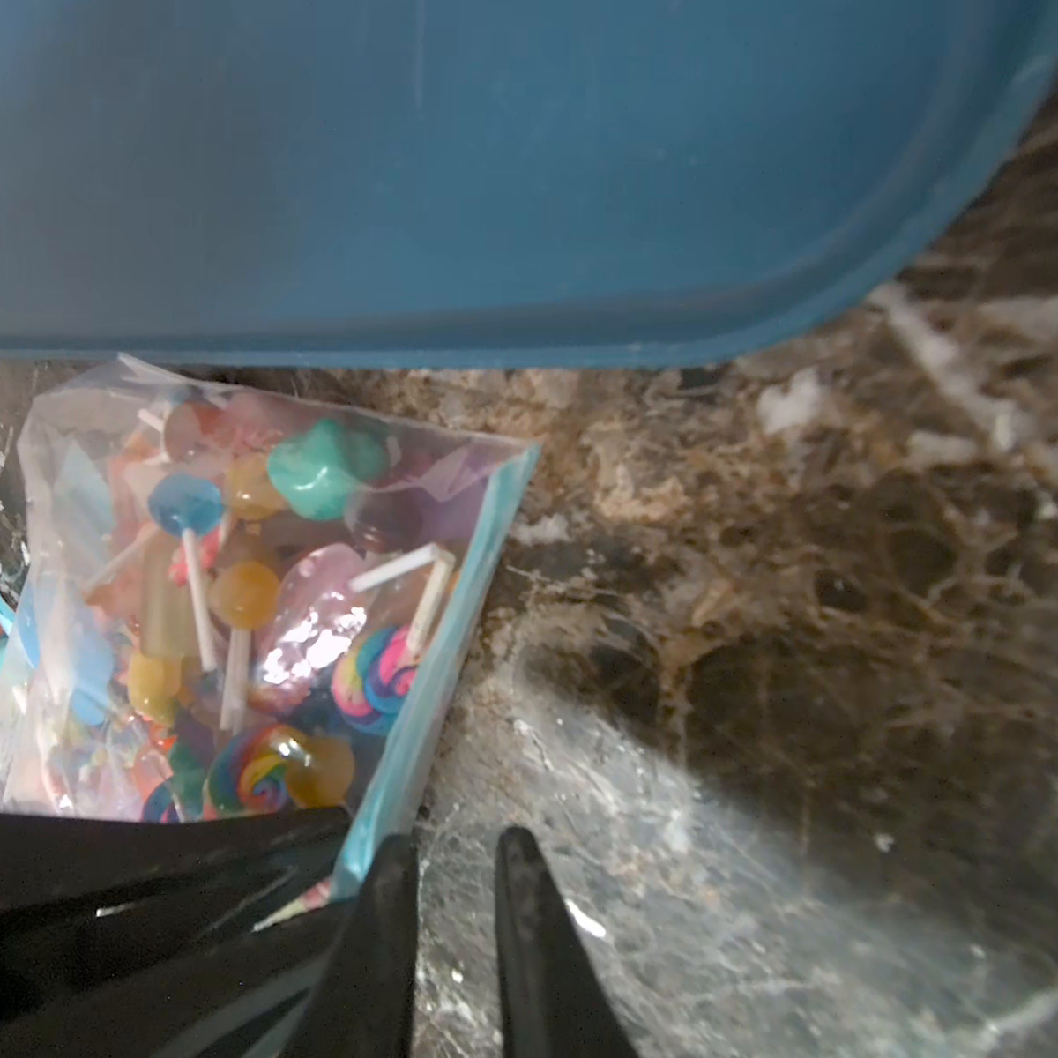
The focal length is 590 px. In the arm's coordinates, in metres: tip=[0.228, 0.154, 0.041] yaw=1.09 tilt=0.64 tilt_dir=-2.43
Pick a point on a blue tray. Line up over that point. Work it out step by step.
Blue tray: pixel (196, 182)
Spot straight below the gripper: (549, 756)
Gap right in the picture ~ -0.092 m
Gap up in the picture ~ 0.111 m
Picture right, in the arm's axes = (cos(yaw), sin(yaw)) = (cos(1.09), sin(1.09)) = (0.462, 0.887)
Picture up, in the arm's axes = (-sin(yaw), cos(yaw)) = (-0.887, 0.462)
Move = gap right * picture right + gap up * picture up = -0.092 * (0.462, 0.887) + 0.111 * (-0.887, 0.462) = (-0.141, -0.030) m
New position = tip + move = (0.228, 0.154) + (-0.141, -0.030) = (0.087, 0.124) m
Length of the move = sqrt((-0.141)**2 + (-0.030)**2) = 0.144 m
Already lined up (within 0.02 m)? 0.144 >= 0.02, so no
